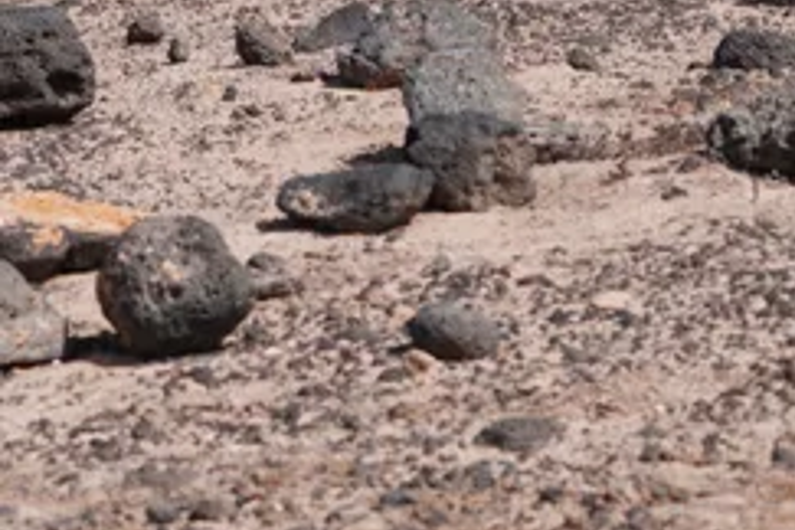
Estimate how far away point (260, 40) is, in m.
12.14
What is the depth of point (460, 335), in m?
8.20
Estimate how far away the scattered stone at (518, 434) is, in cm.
753.1
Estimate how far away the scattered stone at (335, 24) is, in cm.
1244.5
